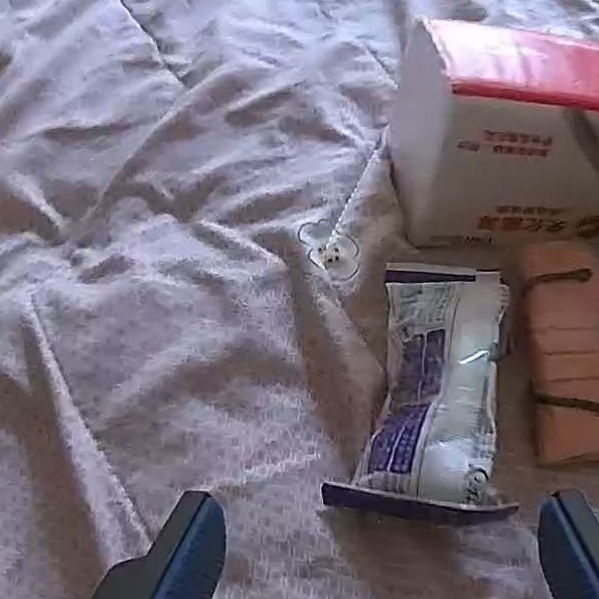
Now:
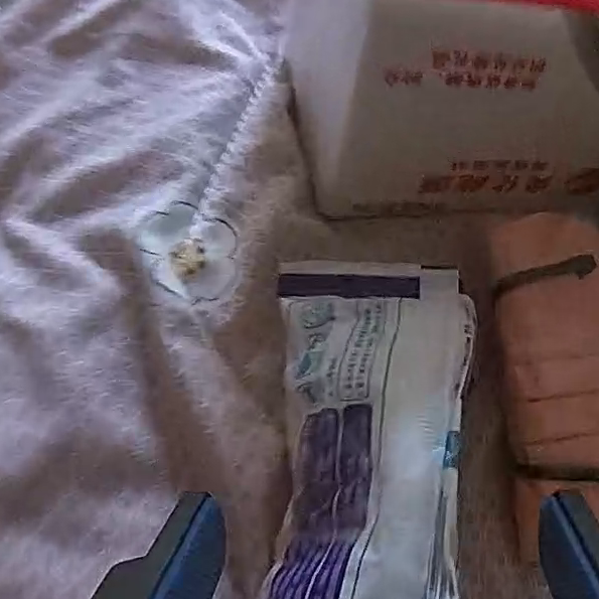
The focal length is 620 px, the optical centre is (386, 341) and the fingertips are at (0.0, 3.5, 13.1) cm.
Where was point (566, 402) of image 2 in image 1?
[571, 357]
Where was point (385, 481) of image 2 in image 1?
[451, 368]
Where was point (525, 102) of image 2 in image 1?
[542, 165]
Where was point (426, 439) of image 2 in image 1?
[477, 345]
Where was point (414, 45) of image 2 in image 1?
[474, 127]
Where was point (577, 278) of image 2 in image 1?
[579, 282]
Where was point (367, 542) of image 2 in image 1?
[440, 399]
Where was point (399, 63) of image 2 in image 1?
[465, 138]
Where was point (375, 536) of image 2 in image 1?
[444, 396]
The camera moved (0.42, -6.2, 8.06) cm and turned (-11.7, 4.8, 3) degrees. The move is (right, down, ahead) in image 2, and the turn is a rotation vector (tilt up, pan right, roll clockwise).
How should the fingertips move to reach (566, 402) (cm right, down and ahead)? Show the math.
In image 1: (571, 357)
Lens distortion: small
With the camera's turn undone = (571, 357) rotated by (11.7, -4.8, -3) degrees = (515, 222)
Disparity in y = 222 − 402 = -180 px
Pixels from centre = 222 − 341 = -119 px
Depth = (focal length × move down − pixels from centre × move ahead) / disparity = (620 × (-6.2) − (-119) × 8.06) / (-180) = (-3844 − (-959.14)) / (-180) = -2884.86 / (-180) = 16.0 cm
Right of the camera ≈ 4.8 cm
Down from the camera ≈ 1.6 cm
Offset = (right, down, depth) − fingertips = (4.8, 1.6, 16.0) − (0.0, 3.5, 13.1) = (4.8, -1.9, 2.9) cm
Between the fingers? no
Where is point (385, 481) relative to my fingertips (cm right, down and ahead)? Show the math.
In image 1: (451, 368)
Lens distortion: small
With the camera's turn undone = (451, 368) rotated by (11.7, -4.8, -3) degrees = (397, 239)
Disparity in y = 239 − 481 = -242 px
Pixels from centre = 239 − 341 = -102 px
Depth = (focal length × move down − pixels from centre × move ahead) / disparity = (620 × (-6.2) − (-102) × 8.06) / (-242) = (-3844 − (-822.12)) / (-242) = -3021.88 / (-242) = 12.5 cm
Right of the camera = (x − centre x) × depth / focal length = (385 − 386) × 12.5 / 620 = 0.0 cm
Down from the camera = (y − centre y) × depth / focal length = (481 − 341) × 12.5 / 620 = 2.8 cm
Offset = (right, down, depth) − fingertips = (0.0, 2.8, 12.5) − (0.0, 3.5, 13.1) = (0.0, -0.7, -0.6) cm
Between the fingers? yes
